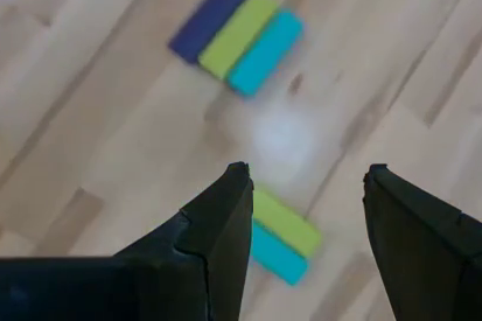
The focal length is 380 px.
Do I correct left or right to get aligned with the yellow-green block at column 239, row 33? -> Left
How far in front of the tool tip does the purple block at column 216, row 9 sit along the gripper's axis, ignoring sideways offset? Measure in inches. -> About 8.1 in
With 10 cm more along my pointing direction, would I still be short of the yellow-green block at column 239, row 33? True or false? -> True
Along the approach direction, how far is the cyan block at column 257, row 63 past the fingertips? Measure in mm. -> About 199 mm
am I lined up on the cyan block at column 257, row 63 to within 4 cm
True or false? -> True
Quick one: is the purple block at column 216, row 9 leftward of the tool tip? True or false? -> True
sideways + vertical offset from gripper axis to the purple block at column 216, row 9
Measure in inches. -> Left: 2.2 in, up: 1.2 in
